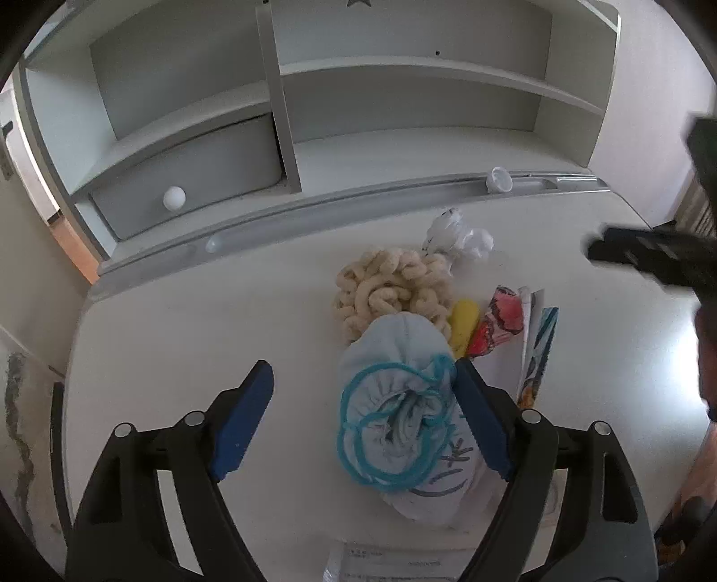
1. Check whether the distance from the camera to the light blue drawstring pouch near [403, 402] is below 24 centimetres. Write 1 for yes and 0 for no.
1
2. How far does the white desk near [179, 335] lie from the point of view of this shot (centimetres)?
16.8 centimetres.
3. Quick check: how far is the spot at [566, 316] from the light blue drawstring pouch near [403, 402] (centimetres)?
15.2 centimetres.
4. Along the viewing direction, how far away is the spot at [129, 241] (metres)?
0.237 metres.
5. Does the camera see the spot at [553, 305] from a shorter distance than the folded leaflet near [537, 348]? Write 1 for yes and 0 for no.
0
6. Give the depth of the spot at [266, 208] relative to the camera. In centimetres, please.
24.4 centimetres.
